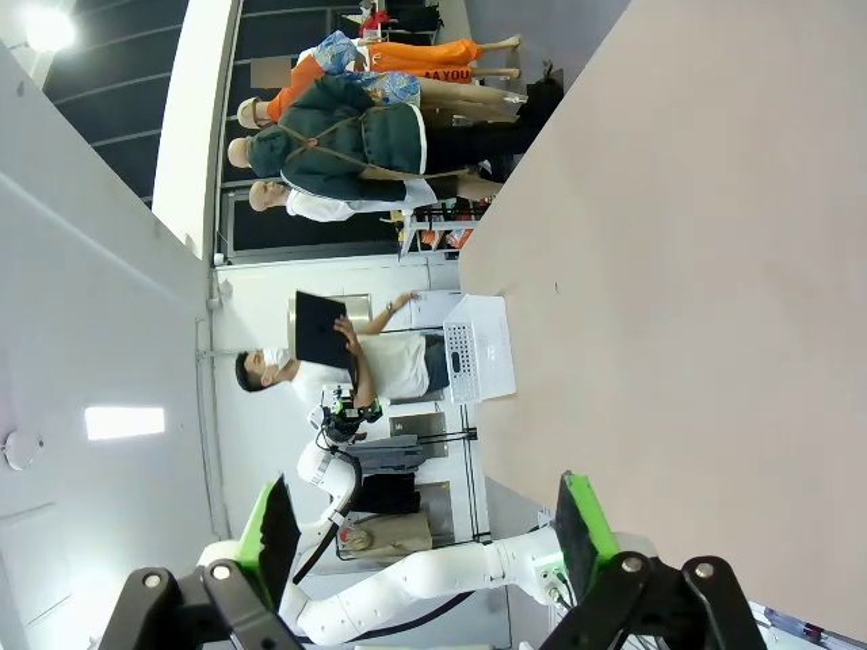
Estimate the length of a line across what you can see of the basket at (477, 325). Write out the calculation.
True size ≈ 19.5 cm
Opposite edges: (471, 296), (484, 398)
Apparent size = √((484 − 471)² + (398 − 296)²) = 103 px
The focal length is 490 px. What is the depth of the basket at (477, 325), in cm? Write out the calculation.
Distance from the camera = focal length × true size ÷ apparent size = 490 × 19.5 ÷ 103 = 92.8 cm
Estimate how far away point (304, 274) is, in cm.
426.0
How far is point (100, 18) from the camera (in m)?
3.522
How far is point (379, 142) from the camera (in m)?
1.974
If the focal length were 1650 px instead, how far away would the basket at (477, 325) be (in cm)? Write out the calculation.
Distance from the camera = focal length × true size ÷ apparent size = 1650 × 19.5 ÷ 103 = 312.4 cm
